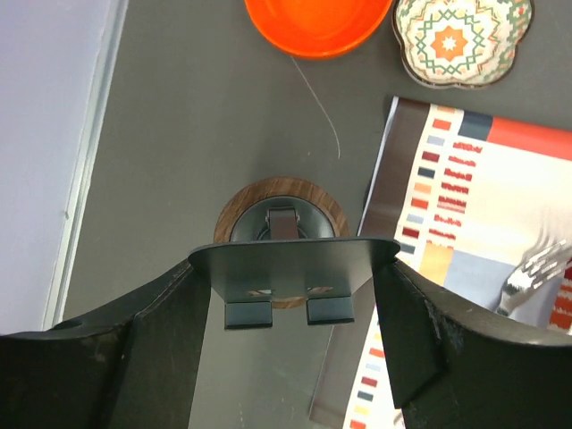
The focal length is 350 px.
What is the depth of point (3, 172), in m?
0.304
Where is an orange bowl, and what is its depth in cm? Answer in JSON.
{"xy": [308, 29], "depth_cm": 28.9}
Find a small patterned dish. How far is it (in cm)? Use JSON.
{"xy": [459, 44], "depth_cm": 28.8}
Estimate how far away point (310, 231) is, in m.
0.227
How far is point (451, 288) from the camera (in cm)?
30.2
